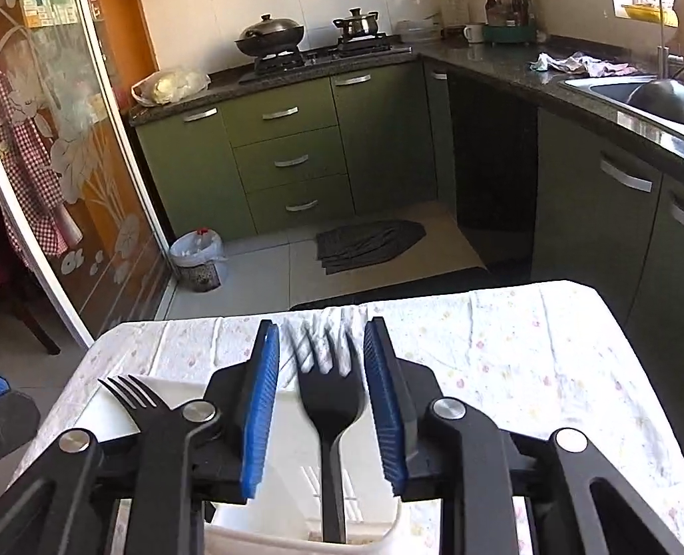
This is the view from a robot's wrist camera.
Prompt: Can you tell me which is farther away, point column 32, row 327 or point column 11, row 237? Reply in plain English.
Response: From the camera's viewpoint, the farther of point column 32, row 327 and point column 11, row 237 is point column 32, row 327.

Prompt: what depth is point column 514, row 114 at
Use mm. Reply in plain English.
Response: Point column 514, row 114 is at a depth of 929 millimeters.

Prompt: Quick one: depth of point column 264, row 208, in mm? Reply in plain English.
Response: In this image, the depth of point column 264, row 208 is roughly 1879 millimeters.

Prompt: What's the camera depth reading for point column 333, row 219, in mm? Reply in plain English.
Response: From the viewpoint of this photo, point column 333, row 219 is 1971 millimeters away.

